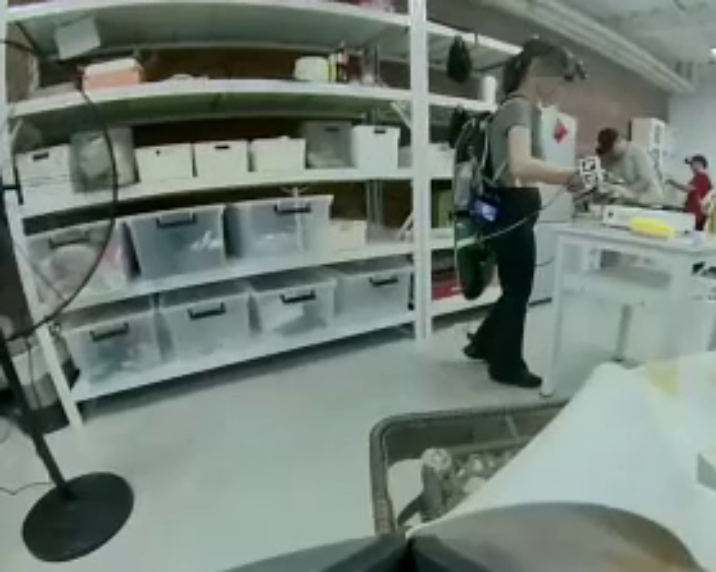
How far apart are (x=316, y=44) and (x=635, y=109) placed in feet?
13.888

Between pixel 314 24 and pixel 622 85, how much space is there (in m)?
4.083

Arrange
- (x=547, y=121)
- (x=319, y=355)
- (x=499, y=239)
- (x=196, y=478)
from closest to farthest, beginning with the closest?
1. (x=196, y=478)
2. (x=499, y=239)
3. (x=319, y=355)
4. (x=547, y=121)

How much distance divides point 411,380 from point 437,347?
0.443 meters

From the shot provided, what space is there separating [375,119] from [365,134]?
683 millimetres

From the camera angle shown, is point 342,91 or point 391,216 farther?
point 391,216

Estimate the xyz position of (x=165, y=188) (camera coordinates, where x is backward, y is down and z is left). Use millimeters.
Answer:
(-1681, -448, 853)

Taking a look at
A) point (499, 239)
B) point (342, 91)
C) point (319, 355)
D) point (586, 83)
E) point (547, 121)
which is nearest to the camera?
point (499, 239)

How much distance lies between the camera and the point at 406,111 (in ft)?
7.177

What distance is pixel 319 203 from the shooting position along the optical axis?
74.34 inches

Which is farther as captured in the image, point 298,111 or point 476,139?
point 298,111

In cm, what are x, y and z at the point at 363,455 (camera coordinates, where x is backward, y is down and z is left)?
(-137.4, 63.7, -1.1)

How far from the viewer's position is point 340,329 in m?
2.175

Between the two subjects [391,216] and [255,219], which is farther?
[391,216]

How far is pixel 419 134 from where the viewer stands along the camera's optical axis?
84.70 inches

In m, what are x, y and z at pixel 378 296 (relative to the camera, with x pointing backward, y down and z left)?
(-2.238, 0.057, -0.117)

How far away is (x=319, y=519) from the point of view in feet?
3.559

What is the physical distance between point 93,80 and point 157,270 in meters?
0.871

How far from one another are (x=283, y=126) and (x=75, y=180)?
1288 mm

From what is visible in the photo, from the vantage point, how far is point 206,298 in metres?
1.839

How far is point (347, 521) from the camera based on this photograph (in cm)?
106.6

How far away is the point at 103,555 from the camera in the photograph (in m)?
0.934

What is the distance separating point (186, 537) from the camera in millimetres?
1021
